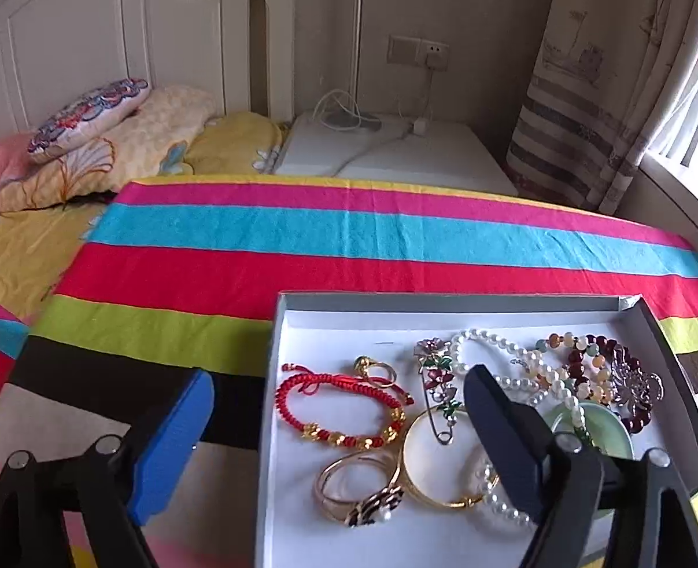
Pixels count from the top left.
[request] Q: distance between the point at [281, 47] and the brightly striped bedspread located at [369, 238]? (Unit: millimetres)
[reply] 791 mm
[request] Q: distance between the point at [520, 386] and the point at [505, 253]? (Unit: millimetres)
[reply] 143 mm
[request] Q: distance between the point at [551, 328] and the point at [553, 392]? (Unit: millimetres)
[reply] 64 mm
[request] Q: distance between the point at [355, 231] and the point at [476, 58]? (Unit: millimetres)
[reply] 885 mm
